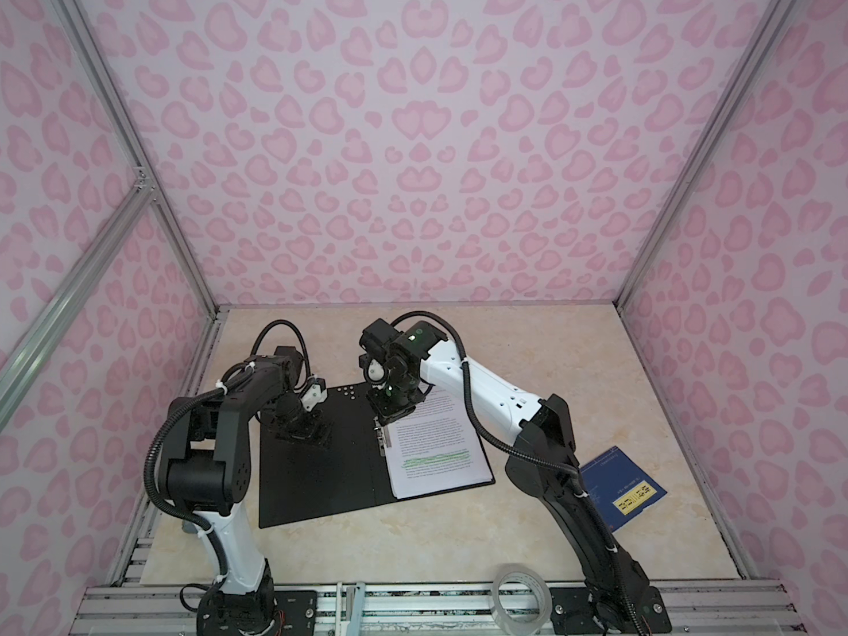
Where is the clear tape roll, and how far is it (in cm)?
(545, 600), 71.7 cm
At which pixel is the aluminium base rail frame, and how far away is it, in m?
(746, 619), 0.747 m
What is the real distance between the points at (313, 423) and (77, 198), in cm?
58.4
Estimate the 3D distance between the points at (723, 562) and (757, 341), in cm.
42.5
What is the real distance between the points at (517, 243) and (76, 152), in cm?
95.4
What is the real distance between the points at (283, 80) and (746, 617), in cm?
128.9
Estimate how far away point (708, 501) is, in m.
0.923
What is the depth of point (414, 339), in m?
0.669
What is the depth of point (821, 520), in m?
0.713
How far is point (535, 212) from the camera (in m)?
1.050
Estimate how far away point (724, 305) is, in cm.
91.2
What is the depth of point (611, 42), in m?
0.786
